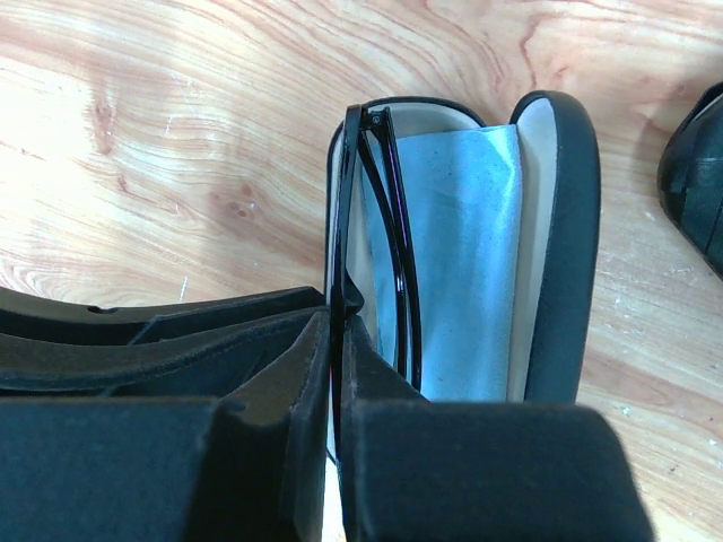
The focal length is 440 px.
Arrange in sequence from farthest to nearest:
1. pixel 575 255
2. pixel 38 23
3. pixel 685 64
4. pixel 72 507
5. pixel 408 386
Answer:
pixel 38 23 > pixel 685 64 > pixel 575 255 > pixel 408 386 > pixel 72 507

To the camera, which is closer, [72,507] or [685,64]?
[72,507]

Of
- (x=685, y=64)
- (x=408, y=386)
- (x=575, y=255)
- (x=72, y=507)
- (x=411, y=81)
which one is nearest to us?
(x=72, y=507)

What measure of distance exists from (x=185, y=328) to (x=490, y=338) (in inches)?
4.51

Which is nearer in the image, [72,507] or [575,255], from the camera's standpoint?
[72,507]

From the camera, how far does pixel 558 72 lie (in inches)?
5.88

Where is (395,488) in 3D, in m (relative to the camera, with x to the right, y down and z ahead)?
(0.003, 0.015, 0.030)

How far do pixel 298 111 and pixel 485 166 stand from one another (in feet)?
0.27

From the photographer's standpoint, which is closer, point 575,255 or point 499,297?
point 575,255

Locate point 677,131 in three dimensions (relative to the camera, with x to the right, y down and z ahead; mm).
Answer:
(95, -40, 129)

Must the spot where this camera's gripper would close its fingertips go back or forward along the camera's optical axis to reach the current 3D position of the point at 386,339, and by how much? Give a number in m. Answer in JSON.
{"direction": "forward", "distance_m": 0.035}

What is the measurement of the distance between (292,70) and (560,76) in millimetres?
104

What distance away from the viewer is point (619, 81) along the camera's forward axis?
144 millimetres

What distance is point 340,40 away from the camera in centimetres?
17.3

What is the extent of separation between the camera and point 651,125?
0.14m

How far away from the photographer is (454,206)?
16.8 centimetres

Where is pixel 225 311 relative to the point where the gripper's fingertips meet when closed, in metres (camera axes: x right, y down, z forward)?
(-0.041, -0.004, 0.006)

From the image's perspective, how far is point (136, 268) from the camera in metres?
0.24

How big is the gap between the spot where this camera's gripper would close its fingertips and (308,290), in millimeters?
32

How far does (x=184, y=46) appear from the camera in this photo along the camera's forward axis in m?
0.20

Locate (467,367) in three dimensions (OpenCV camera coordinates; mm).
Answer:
(45, 41, 182)

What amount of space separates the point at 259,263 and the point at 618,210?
0.15 meters

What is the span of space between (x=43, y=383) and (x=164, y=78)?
0.16 m

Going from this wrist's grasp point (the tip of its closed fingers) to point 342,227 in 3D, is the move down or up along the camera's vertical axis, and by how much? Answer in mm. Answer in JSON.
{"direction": "up", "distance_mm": 34}

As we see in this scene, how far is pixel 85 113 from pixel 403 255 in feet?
0.63

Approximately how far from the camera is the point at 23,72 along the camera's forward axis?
23.9 centimetres

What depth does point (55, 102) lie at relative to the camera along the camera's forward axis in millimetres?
236
